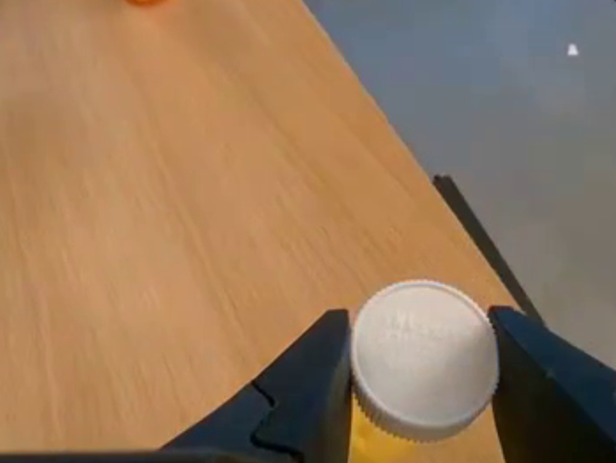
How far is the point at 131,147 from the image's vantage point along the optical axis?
0.660 feet

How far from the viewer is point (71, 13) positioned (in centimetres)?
23.1

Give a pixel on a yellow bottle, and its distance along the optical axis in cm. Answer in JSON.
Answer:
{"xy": [424, 356], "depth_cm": 9.2}

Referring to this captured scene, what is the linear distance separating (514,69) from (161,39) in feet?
4.861

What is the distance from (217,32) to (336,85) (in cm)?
5.2

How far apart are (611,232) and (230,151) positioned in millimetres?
1308

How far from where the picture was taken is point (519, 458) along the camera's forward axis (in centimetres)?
8.2

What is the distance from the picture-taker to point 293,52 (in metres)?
0.219

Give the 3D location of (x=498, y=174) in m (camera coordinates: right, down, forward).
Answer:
(0.469, -0.141, 1.365)

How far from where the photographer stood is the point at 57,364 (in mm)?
168

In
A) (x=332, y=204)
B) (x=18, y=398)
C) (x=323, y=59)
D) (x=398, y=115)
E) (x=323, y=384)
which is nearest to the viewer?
(x=323, y=384)

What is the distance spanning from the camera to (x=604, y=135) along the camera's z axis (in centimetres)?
140.6

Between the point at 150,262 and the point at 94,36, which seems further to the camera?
the point at 94,36

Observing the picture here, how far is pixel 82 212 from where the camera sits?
7.50 inches

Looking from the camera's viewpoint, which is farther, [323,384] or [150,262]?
[150,262]

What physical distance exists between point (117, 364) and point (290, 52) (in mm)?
127

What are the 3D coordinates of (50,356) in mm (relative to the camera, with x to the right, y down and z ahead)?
(-72, 35, 170)

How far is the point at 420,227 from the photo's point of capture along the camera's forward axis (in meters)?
0.183
